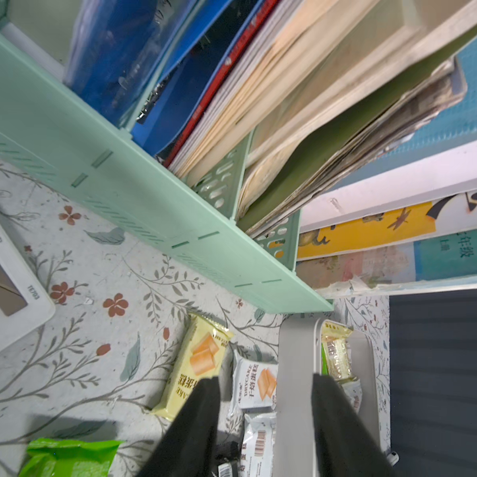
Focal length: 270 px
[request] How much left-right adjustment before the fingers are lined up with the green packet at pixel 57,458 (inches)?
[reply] Left 4.6 inches
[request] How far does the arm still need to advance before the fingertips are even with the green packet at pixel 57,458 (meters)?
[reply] 0.020 meters
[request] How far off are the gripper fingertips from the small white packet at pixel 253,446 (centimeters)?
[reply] 22.0 centimeters
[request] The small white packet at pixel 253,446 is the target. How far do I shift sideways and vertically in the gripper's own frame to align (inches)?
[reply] Left 0.3 inches, then down 8.0 inches
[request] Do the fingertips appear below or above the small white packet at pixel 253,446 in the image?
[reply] Above
